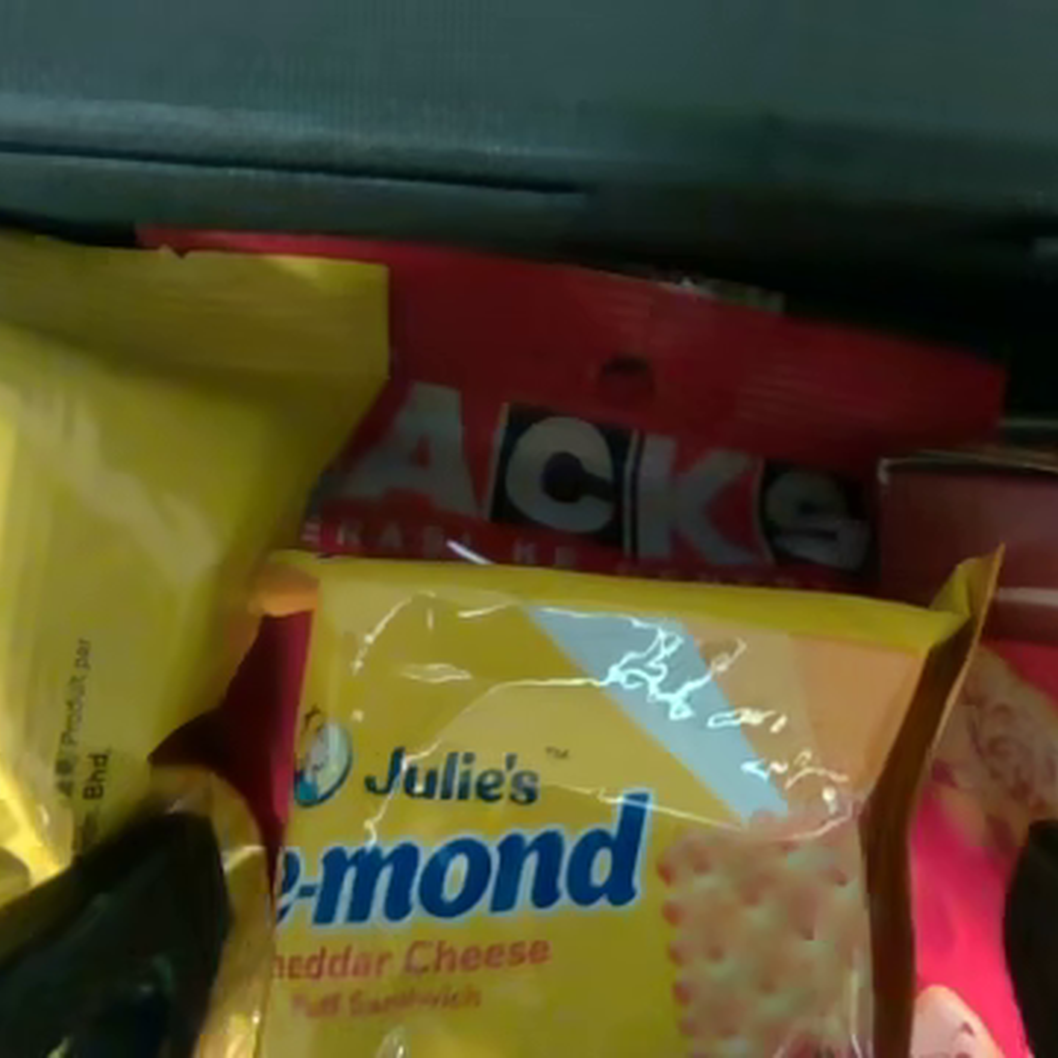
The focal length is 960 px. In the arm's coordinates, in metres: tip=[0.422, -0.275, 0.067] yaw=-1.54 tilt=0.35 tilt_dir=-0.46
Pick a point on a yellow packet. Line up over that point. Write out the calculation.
Yellow packet: at (27, 421)
Going straight down, the gripper lands at: (597, 868)
Gap right in the image ≈ -0.049 m
Gap up in the image ≈ 0.045 m
Image right, in the arm's axes = (cos(yaw), sin(yaw)) = (cos(-1.54), sin(-1.54)) = (0.031, -1.000)
Image up, in the arm's axes = (-sin(yaw), cos(yaw)) = (1.000, 0.031)
Move = gap right × image right + gap up × image up = -0.049 × (0.031, -1.000) + 0.045 × (1.000, 0.031) = (0.043, 0.050) m
Goal = tip + move = (0.422, -0.275) + (0.043, 0.050) = (0.465, -0.225) m
Length of the move = √(0.043² + 0.050²) = 0.066 m
Lined up already (within 0.02 m)? 0.066 ≥ 0.02, so no
